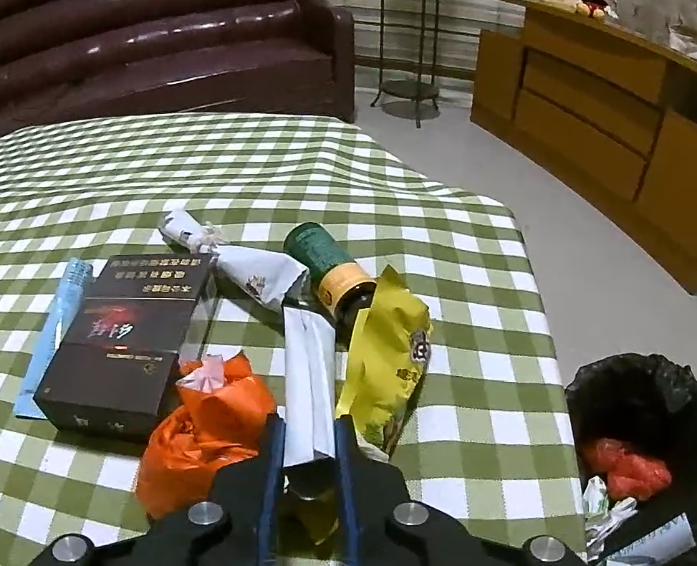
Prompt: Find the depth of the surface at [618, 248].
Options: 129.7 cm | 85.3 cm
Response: 129.7 cm

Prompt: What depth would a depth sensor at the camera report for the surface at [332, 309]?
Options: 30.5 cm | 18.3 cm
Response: 18.3 cm

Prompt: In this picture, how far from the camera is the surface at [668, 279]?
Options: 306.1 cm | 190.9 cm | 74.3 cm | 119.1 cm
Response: 119.1 cm

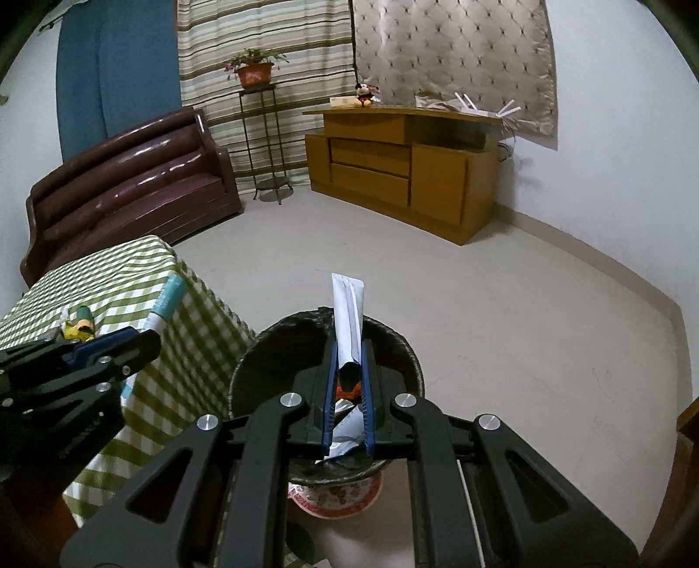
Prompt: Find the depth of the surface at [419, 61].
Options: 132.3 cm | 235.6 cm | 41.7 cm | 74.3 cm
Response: 132.3 cm

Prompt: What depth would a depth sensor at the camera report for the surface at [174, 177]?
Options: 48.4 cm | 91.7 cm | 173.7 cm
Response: 173.7 cm

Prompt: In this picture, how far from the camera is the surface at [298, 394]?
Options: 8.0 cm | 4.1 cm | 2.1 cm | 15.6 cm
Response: 8.0 cm

